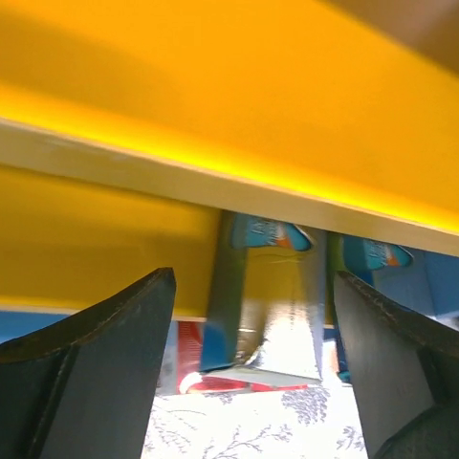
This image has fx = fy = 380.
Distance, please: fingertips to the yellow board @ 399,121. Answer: 7.9 centimeters
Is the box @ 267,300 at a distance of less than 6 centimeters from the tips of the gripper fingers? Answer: yes
